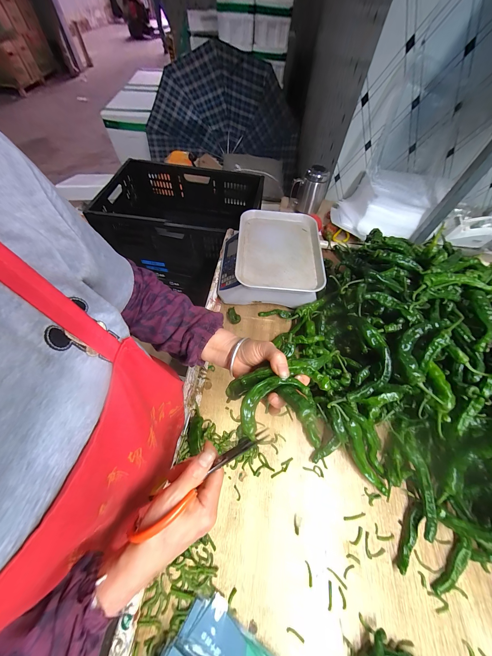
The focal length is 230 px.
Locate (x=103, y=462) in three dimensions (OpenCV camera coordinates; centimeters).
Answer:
(-13.6, 12.8, 21.4)

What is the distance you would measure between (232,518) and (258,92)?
2135mm

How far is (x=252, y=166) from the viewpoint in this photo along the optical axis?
121.7 centimetres

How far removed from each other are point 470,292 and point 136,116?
2.330 metres

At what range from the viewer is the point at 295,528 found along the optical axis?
397 millimetres

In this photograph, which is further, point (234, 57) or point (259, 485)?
point (234, 57)

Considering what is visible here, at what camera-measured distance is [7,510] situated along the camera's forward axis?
0.145 m

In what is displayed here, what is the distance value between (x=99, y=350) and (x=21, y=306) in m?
0.064

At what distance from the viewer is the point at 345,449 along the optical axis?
1.509 feet

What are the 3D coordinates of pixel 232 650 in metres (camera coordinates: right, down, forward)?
(-0.019, 0.467, 0.326)

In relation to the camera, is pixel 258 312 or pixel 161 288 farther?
pixel 258 312

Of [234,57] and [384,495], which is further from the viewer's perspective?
[234,57]

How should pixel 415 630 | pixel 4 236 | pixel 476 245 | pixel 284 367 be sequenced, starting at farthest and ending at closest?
pixel 476 245
pixel 415 630
pixel 284 367
pixel 4 236

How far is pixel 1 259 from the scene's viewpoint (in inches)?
5.94

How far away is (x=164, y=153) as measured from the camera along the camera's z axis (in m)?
1.669

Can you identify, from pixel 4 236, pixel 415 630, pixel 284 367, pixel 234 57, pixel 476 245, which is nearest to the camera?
pixel 4 236

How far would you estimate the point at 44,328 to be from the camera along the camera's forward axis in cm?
16.6

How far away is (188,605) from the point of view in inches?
13.61

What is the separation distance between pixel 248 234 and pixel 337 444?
54.9cm

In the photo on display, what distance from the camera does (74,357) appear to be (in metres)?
0.181

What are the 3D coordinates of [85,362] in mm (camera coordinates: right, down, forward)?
(-133, 28, 187)

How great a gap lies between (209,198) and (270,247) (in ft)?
2.292

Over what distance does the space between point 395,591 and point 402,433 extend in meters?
0.244
